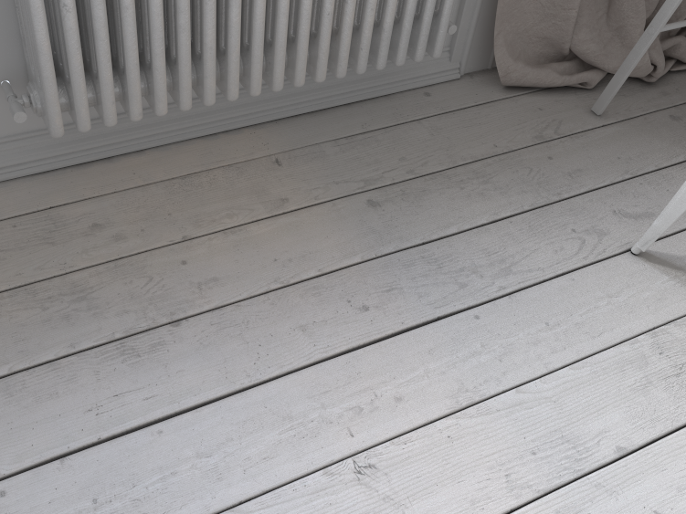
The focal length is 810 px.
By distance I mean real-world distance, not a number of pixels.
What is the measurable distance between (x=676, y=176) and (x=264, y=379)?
1062mm

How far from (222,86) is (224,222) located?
0.26 m

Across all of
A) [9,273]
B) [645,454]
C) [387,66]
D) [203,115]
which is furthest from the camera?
[387,66]

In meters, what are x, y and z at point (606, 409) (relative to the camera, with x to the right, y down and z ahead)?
(0.42, 0.25, 1.31)

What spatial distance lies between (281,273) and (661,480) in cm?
70

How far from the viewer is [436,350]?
1.36 meters

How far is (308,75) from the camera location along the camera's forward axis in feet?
5.82

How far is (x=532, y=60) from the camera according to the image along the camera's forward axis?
1.95 m

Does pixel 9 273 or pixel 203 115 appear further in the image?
pixel 203 115

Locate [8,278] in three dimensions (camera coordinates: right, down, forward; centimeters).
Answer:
(-56, 4, 136)

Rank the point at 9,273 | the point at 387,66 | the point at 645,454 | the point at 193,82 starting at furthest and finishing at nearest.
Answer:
the point at 387,66
the point at 193,82
the point at 9,273
the point at 645,454

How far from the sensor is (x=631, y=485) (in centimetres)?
122

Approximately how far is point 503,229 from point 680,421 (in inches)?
19.0

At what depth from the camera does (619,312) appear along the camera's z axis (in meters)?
1.47

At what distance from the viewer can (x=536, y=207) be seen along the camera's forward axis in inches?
65.3

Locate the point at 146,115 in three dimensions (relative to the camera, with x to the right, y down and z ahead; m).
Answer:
(-0.40, -0.29, 1.63)

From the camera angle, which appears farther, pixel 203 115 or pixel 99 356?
pixel 203 115

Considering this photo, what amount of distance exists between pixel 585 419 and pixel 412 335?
0.31 m

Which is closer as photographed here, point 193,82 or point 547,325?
point 547,325

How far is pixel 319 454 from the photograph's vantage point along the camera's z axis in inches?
46.8

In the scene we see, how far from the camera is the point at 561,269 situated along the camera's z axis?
5.02 feet

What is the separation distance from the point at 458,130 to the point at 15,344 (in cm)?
104

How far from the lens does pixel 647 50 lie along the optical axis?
6.32 feet
